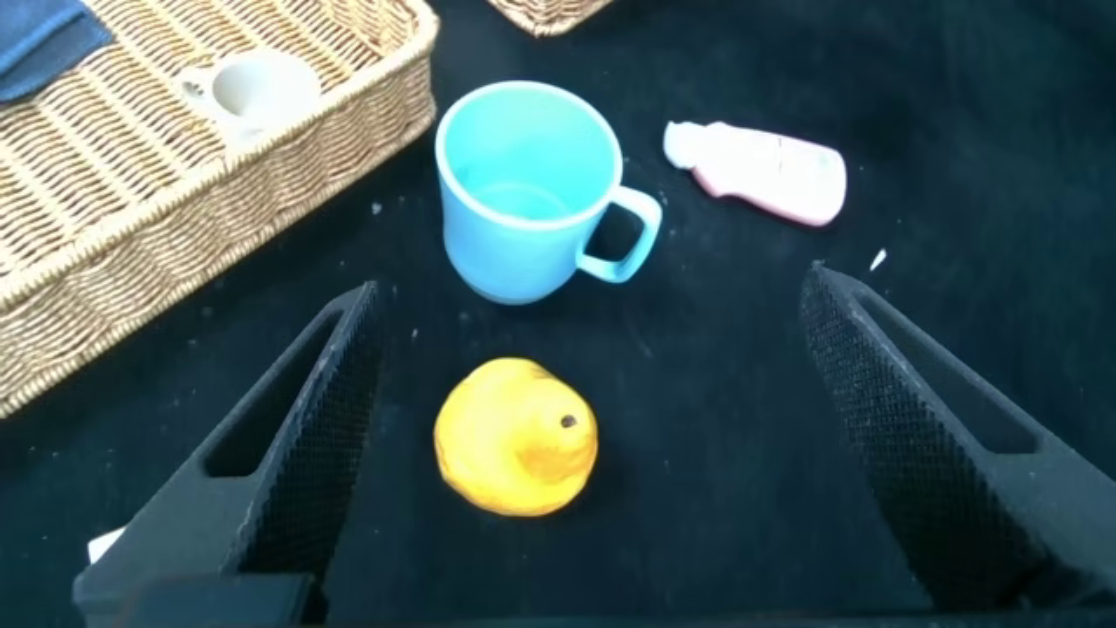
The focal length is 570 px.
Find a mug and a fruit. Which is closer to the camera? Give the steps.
Mug: pixel (525, 189), depth ≈ 31.5 cm
Fruit: pixel (515, 435), depth ≈ 22.0 cm
Compare the depths: 22.0 < 31.5
Closer: fruit
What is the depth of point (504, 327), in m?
0.309
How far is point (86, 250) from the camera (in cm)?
22.1
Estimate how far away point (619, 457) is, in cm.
28.9
